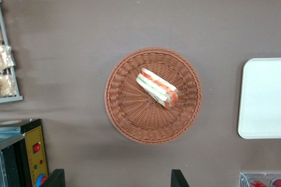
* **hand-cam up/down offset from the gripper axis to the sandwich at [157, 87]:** 70 mm up.
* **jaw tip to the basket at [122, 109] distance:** 435 mm.
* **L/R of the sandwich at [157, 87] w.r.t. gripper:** Right.
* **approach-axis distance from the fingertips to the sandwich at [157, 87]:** 342 mm.
